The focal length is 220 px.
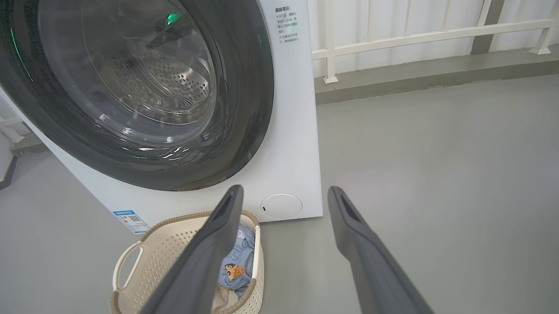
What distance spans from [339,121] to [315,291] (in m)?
0.693

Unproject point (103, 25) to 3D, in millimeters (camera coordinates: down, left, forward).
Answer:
(-208, 285, 331)

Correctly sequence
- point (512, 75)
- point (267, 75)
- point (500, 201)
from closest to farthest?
1. point (267, 75)
2. point (500, 201)
3. point (512, 75)

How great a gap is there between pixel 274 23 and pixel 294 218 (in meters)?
0.448

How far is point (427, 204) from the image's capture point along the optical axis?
552mm

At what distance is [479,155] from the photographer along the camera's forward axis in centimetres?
64.4

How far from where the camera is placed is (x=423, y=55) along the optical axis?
45.33 inches

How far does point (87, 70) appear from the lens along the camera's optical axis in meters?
0.348

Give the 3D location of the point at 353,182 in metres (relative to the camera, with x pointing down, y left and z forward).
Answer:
(0.086, -0.231, 0.659)

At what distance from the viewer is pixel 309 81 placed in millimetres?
347

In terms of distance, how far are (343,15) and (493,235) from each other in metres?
1.034

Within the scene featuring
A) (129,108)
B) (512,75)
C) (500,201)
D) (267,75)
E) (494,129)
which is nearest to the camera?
(267,75)

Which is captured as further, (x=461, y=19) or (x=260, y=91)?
(x=461, y=19)

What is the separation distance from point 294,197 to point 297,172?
7.8 cm

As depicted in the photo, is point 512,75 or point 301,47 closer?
point 301,47

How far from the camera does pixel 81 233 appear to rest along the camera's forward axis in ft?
2.192

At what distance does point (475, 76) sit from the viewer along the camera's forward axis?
0.982 meters

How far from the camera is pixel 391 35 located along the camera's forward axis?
3.431 ft

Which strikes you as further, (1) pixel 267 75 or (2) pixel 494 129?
(2) pixel 494 129

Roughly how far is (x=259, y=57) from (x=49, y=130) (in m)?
0.356

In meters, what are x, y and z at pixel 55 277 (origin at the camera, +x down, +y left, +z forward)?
(0.349, 0.630, 0.557)

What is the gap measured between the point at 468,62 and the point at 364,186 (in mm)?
984

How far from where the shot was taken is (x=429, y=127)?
793mm
